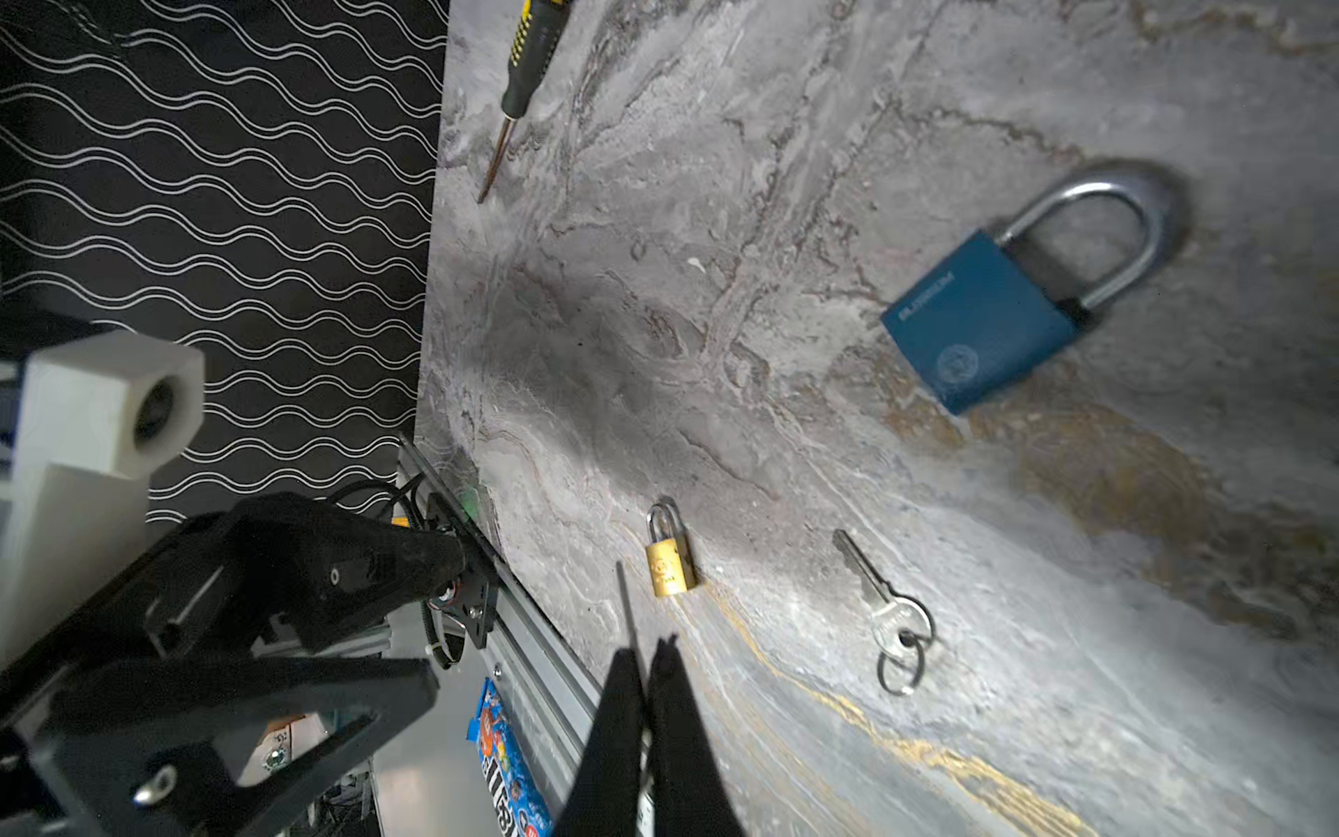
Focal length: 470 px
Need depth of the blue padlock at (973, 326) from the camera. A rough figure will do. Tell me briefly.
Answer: The blue padlock at (973, 326) sits 13 centimetres from the camera.
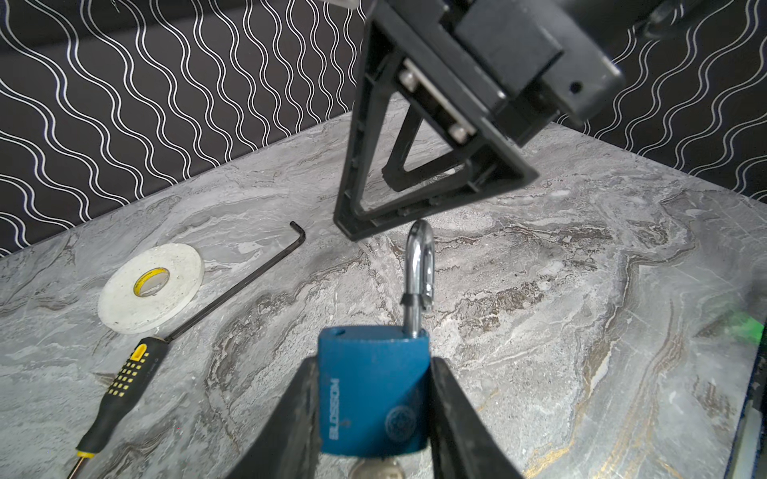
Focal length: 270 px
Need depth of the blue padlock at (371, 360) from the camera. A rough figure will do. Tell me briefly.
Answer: The blue padlock at (371, 360) sits 8 centimetres from the camera.
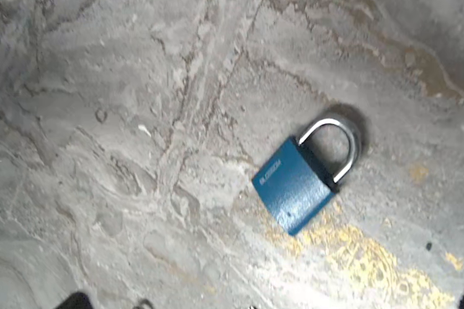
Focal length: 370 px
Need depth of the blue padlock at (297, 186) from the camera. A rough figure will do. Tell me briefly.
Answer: The blue padlock at (297, 186) sits 19 centimetres from the camera.
